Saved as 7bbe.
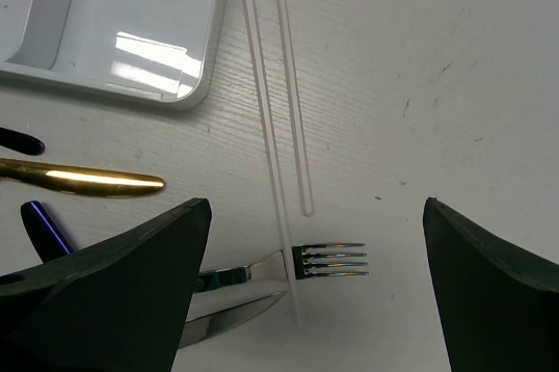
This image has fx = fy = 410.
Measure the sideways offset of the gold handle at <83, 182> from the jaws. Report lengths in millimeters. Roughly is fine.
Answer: left 151
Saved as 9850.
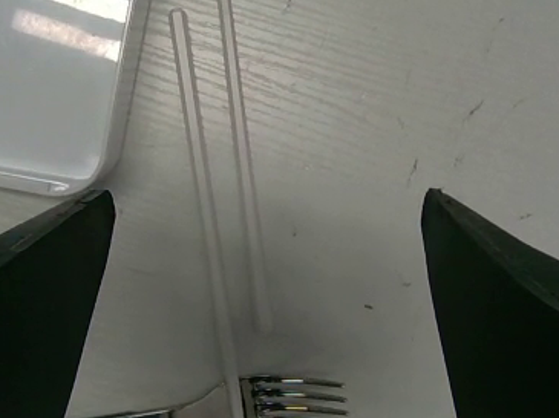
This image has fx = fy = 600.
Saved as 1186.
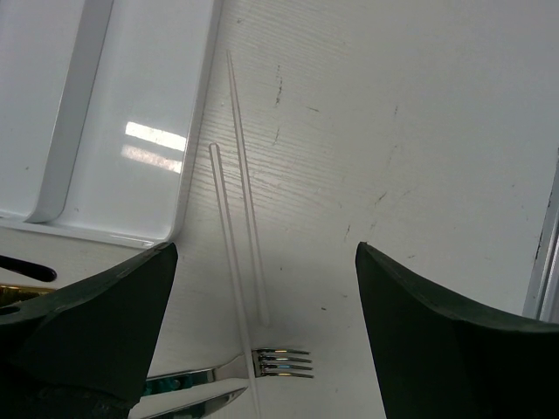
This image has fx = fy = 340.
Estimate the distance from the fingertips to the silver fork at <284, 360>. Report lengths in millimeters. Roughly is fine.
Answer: 181
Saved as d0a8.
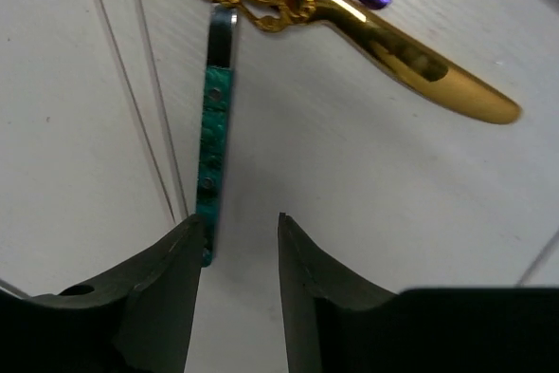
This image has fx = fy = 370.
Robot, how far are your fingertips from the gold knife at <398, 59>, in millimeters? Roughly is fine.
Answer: 96
